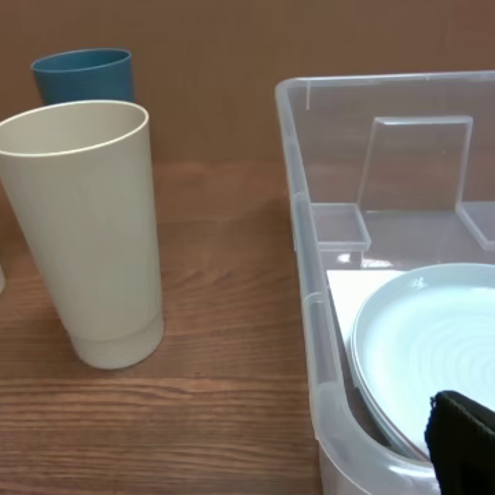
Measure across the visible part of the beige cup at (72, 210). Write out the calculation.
Real size: about 17.3 cm
Edges: (64, 104), (84, 360)
Size in the image = sqrt((84 - 64)^2 + (360 - 104)^2) = 257 px
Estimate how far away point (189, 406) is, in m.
0.287
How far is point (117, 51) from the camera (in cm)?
42.1
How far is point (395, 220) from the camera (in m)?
0.449
